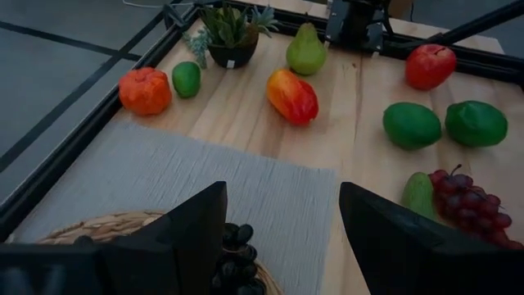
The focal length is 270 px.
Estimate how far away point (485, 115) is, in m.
0.41
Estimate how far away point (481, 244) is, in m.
0.06
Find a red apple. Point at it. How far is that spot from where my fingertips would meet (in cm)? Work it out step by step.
Where the fingertips would meet: pixel (288, 196), depth ≈ 11.0 cm
Red apple: pixel (431, 60), depth ≈ 47.4 cm
Forward = object depth − fingertip depth = 47.4 − 11.0 = 36.4 cm
Right of the fingertips ≈ 29.4 cm
Down from the fingertips ≈ -18.1 cm
Total distance = √(forward² + right² + down²) = √(36.4² + 29.4² + (-18.1)²) = 50.2 cm
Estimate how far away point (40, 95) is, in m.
1.65
